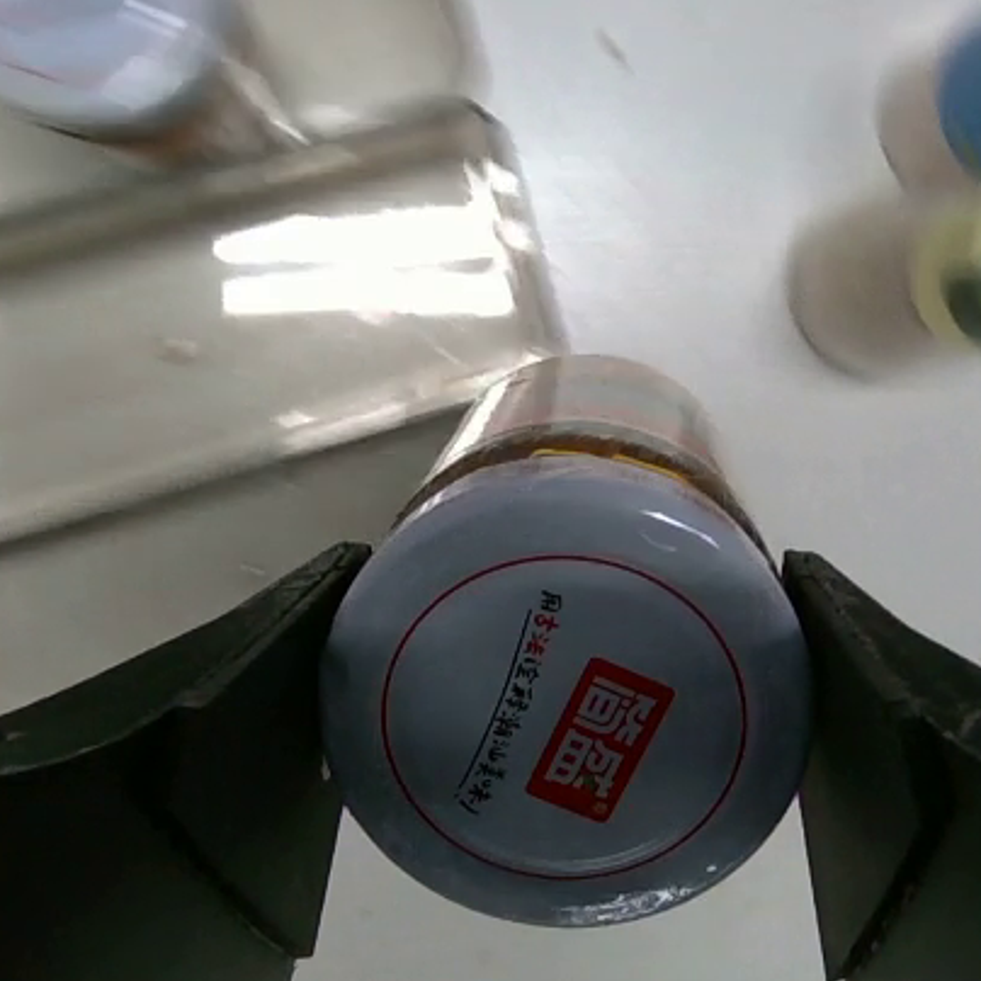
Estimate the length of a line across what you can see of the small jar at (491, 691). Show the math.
Real span ≈ 5.8 cm
Endpoints: (334, 769), (767, 556)
Apparent span = sqrt((767 - 334)^2 + (769 - 556)^2) = 483 px
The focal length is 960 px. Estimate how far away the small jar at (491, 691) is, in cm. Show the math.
Depth = focal length * real span / apparent span = 960 * 5.8 / 483 = 11.5 cm
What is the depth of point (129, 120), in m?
0.21
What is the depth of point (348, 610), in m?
0.11
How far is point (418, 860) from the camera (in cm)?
11.7
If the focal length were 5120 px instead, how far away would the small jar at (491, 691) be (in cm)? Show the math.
Depth = focal length * real span / apparent span = 5120 * 5.8 / 483 = 61.5 cm
